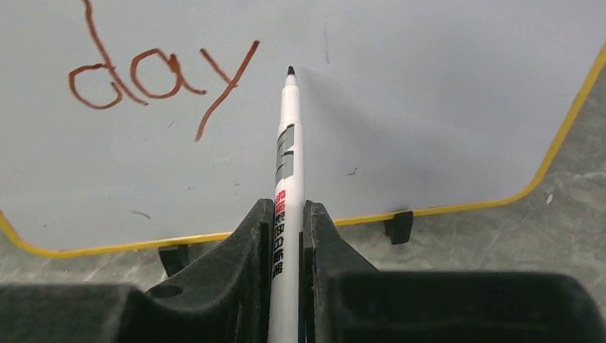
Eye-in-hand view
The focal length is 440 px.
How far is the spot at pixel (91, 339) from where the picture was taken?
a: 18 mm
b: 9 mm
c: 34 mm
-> c
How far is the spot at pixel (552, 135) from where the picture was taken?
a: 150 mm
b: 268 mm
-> b
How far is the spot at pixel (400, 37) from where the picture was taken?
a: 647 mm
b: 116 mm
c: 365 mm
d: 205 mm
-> d
